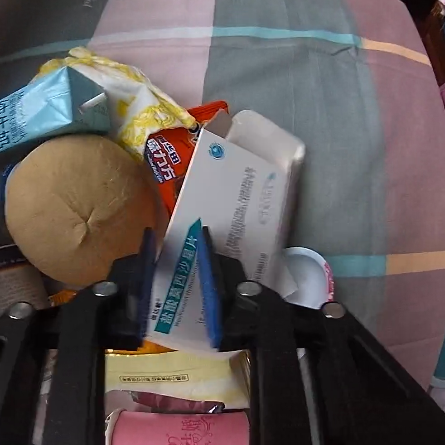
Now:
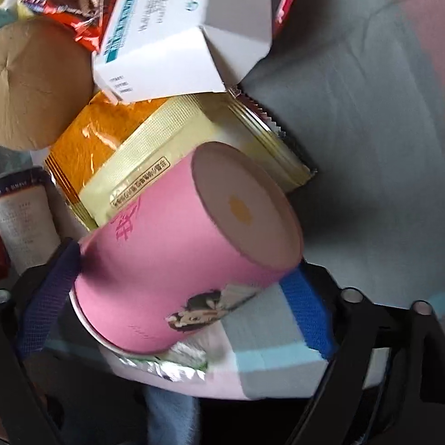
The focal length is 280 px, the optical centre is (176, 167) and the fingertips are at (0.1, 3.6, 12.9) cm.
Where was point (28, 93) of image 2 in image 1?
[93, 259]
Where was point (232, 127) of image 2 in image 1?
[237, 374]
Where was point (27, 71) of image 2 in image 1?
[104, 240]
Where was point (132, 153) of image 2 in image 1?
[164, 363]
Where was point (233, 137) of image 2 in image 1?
[233, 380]
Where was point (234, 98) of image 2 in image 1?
[246, 353]
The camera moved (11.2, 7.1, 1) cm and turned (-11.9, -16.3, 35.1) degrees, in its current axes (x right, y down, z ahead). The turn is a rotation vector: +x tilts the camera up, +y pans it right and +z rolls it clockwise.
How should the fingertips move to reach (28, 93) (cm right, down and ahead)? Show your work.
Match in image 1: (93, 259)
Lens distortion: too large to triangulate
Depth ≈ 14.6 cm
Right of the camera ≈ -8.8 cm
Down from the camera ≈ -4.4 cm
Offset = (right, down, depth) − fingertips = (-8.8, -4.4, 14.6) − (0.1, 3.6, 12.9) = (-8.9, -8.0, 1.7) cm
Between the fingers? no
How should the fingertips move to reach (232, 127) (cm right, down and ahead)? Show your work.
Match in image 1: (237, 374)
Lens distortion: too large to triangulate
Depth ≈ 11.7 cm
Right of the camera = (x − centre x) × depth / focal length = (232 − 176) × 11.7 / 280 = 2.3 cm
Down from the camera = (y − centre y) × depth / focal length = (127 − 167) × 11.7 / 280 = -1.7 cm
Offset = (right, down, depth) − fingertips = (2.3, -1.7, 11.7) − (0.1, 3.6, 12.9) = (2.2, -5.3, -1.2) cm
Between the fingers? no
